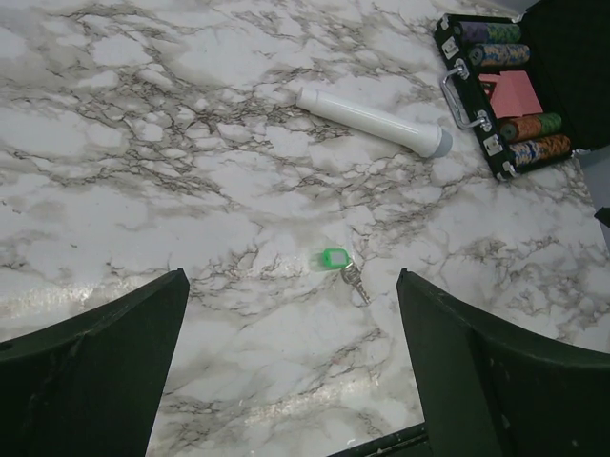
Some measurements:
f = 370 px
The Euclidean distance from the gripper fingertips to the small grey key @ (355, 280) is 0.314 metres.
